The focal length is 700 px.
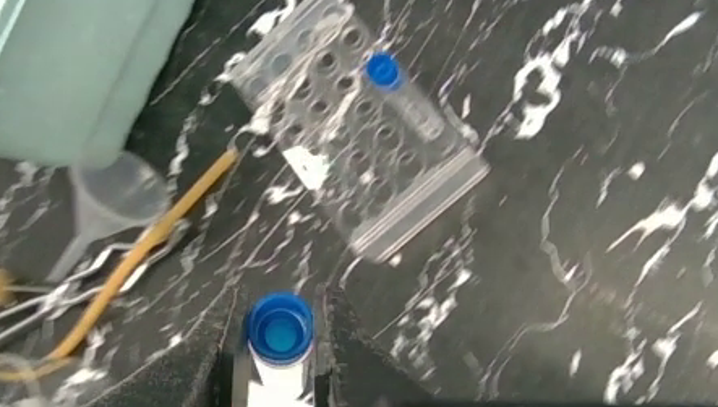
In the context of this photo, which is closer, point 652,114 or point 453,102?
point 652,114

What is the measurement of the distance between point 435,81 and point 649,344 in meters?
0.171

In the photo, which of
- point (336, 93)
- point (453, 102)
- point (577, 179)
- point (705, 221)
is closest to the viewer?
point (705, 221)

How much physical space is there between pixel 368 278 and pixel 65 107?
19.5 cm

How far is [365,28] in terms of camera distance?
0.406m

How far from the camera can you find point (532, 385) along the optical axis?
1.112ft

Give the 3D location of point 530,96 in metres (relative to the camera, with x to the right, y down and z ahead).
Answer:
(0.087, -0.055, 0.366)

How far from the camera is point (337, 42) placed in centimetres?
41.1

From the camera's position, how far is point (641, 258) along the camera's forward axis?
0.332 meters

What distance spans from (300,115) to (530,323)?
0.174m

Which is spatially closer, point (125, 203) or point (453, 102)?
point (453, 102)

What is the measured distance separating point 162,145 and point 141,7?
0.088 meters

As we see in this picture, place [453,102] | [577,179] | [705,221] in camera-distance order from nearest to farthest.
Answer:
[705,221] < [577,179] < [453,102]

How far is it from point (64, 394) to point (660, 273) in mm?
360

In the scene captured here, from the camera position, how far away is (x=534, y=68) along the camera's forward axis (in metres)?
0.369

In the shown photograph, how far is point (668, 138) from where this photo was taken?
338 mm

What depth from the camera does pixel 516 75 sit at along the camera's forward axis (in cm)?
37.1

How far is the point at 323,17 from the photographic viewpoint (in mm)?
418

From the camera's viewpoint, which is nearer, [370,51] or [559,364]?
[559,364]

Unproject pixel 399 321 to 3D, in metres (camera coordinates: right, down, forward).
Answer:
(0.021, 0.062, 0.369)

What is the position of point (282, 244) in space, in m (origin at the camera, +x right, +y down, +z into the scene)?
(-0.044, 0.023, 0.403)

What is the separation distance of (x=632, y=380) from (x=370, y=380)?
0.884 feet

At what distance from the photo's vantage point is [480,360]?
0.350 meters
